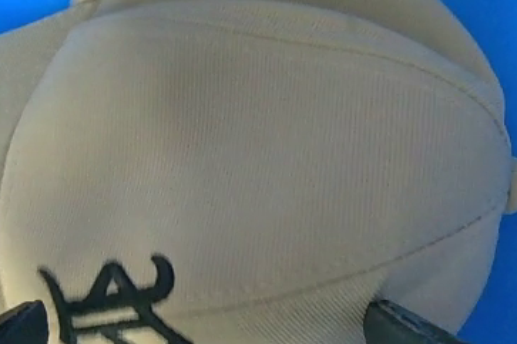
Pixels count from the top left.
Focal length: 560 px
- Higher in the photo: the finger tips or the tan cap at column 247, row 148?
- The tan cap at column 247, row 148.
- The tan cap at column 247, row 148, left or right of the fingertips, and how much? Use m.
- Right: 0.010 meters.
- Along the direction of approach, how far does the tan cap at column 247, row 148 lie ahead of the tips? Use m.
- 0.024 meters.
